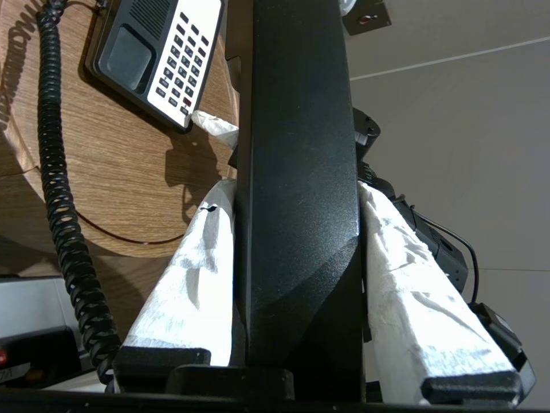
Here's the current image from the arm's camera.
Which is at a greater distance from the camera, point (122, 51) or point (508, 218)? point (508, 218)
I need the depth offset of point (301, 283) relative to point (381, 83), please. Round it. -89 centimetres
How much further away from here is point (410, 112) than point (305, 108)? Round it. 81 centimetres
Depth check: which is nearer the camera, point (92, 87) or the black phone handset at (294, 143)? the black phone handset at (294, 143)
